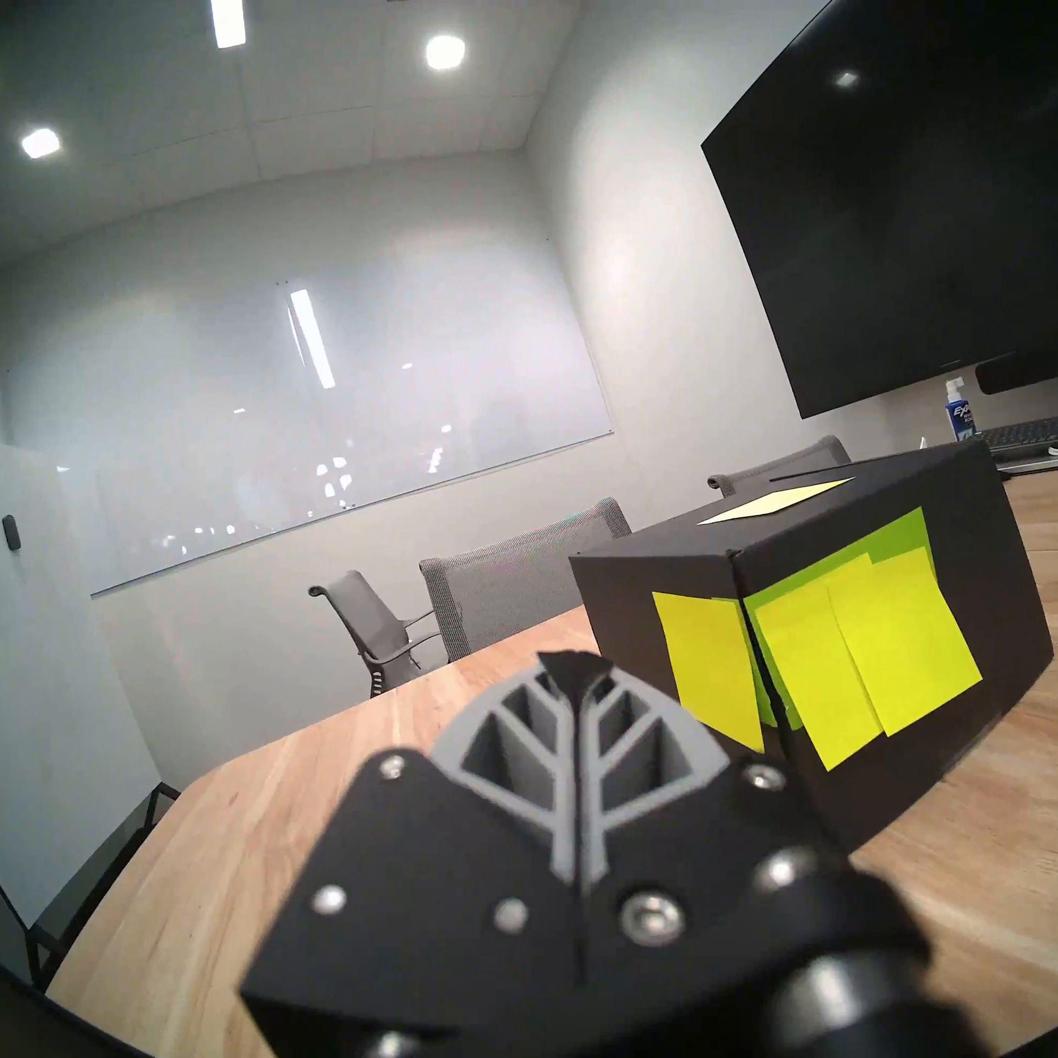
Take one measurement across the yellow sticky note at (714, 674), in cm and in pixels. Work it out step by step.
Actual size ≈ 7.7 cm
Opposite edges: (695, 597), (731, 738)
Apparent size = sqrt((731 - 695)^2 + (738 - 597)^2) = 146 px
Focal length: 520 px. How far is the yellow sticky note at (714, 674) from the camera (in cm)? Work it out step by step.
Depth = focal length * actual size / apparent size = 520 * 7.7 / 146 = 27.4 cm
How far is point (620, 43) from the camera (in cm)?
182.0
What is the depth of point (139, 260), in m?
2.151
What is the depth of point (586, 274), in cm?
266.8
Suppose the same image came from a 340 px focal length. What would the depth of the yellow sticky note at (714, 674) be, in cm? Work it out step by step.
Depth = focal length * actual size / apparent size = 340 * 7.7 / 146 = 17.9 cm
